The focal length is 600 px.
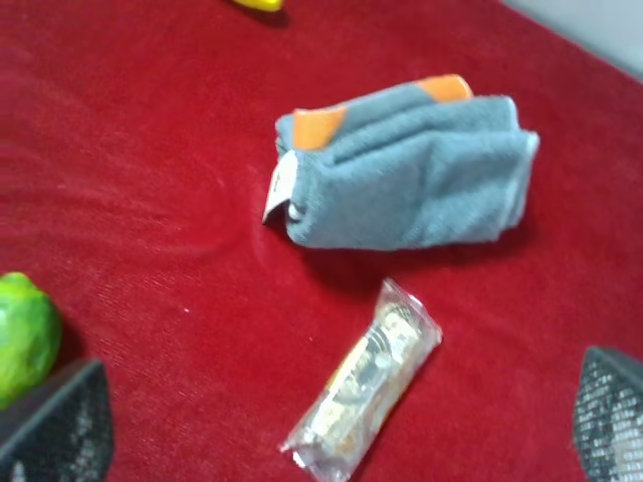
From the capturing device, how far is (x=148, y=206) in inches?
17.96

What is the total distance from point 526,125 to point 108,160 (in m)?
0.340

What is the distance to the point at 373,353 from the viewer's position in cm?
41.1

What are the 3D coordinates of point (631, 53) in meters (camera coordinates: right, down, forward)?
(0.271, -0.167, 0.532)

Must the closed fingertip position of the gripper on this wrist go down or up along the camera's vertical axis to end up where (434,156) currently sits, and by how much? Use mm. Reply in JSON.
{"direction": "up", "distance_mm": 89}

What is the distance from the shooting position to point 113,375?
0.421 m

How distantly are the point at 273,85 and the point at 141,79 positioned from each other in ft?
0.344

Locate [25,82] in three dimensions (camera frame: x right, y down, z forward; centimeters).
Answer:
(-22.8, -12.6, 47.4)

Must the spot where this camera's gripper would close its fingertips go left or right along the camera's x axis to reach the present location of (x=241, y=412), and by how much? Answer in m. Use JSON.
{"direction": "left", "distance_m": 0.059}

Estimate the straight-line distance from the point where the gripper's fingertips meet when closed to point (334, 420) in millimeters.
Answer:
289

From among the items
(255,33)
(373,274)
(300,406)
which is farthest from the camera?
(255,33)

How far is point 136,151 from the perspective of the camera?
46.7 centimetres

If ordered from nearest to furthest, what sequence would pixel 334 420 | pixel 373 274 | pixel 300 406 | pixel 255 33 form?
1. pixel 334 420
2. pixel 300 406
3. pixel 373 274
4. pixel 255 33

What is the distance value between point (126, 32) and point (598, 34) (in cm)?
40.2

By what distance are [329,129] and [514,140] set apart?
12.7 cm

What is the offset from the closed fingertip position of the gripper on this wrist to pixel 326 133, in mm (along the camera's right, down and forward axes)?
(-1, -98, 243)

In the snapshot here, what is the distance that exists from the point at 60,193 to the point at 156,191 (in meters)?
0.068

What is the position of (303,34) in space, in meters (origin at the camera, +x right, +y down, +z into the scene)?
(-0.013, -0.177, 0.511)

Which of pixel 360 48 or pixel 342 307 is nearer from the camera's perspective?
pixel 342 307

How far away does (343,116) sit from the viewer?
0.366 metres

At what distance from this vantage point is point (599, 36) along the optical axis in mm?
534

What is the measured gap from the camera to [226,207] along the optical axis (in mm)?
461

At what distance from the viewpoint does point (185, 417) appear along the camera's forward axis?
0.419 m

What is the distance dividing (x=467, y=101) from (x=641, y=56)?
225 millimetres

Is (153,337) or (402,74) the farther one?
(402,74)

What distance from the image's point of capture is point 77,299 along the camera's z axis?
433 millimetres

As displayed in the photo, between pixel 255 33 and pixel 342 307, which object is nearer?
pixel 342 307
